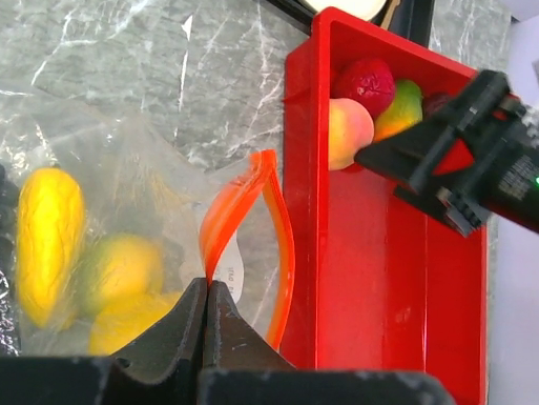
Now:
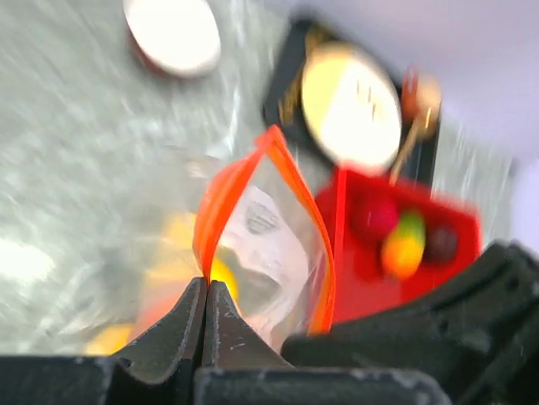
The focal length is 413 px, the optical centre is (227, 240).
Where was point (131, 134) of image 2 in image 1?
out of view
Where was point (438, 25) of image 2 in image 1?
out of view
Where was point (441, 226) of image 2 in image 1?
[442, 97]
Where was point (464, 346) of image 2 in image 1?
moved
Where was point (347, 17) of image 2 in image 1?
out of view
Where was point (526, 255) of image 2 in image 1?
moved
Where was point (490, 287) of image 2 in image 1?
moved
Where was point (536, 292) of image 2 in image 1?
moved
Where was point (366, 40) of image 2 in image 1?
out of view
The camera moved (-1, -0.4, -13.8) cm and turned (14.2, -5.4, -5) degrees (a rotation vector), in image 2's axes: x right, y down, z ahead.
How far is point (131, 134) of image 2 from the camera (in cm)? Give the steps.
Match in image 1: out of view, so can't triangulate
Depth ≈ 51.2 cm
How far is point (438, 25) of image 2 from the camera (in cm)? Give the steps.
Match in image 1: out of view, so can't triangulate
Depth ≈ 63.5 cm
